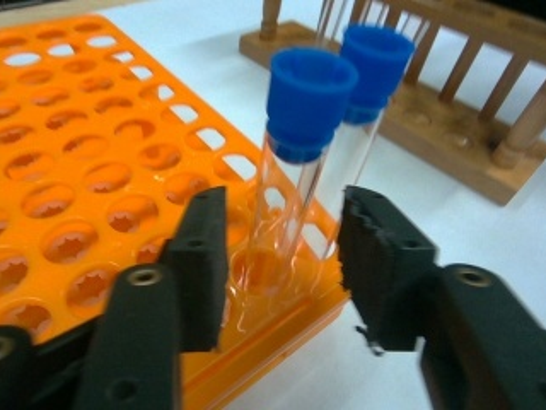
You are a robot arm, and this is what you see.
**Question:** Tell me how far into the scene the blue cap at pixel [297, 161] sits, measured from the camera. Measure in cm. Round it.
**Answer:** 8

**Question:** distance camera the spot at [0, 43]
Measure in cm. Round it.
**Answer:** 21

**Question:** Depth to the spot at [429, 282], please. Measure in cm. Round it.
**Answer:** 8

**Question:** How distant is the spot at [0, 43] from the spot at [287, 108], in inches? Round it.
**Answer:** 9

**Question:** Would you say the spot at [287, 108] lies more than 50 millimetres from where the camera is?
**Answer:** yes

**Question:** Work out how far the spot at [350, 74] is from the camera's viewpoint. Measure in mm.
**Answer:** 70

